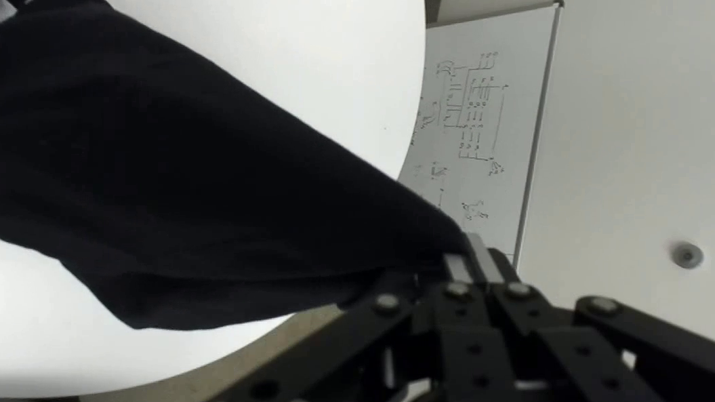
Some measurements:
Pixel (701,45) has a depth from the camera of 1.151m.
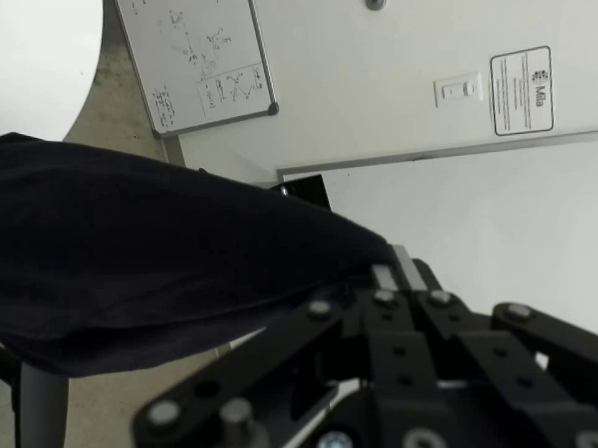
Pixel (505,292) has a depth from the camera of 1.382m.
